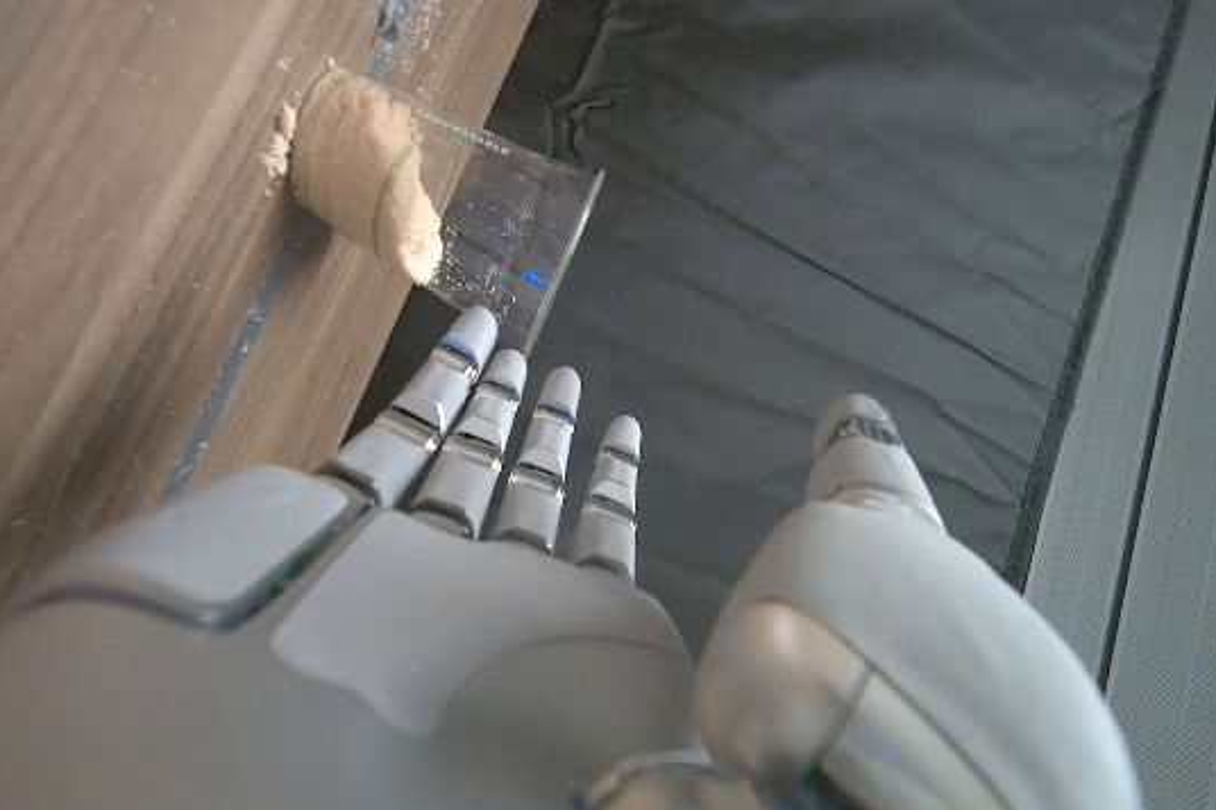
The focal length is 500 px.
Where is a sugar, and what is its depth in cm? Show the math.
Location: (373, 180)
Edges: (338, 231), (414, 118)
Size in pixels = √((414 - 338)² + (231 - 118)²) = 136 px
Actual size ≈ 5.8 cm
Distance = focal length × actual size / size in pixels = 500 × 5.8 / 136 = 21.3 cm
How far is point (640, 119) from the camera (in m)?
0.59
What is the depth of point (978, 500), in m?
0.67
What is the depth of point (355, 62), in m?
0.24
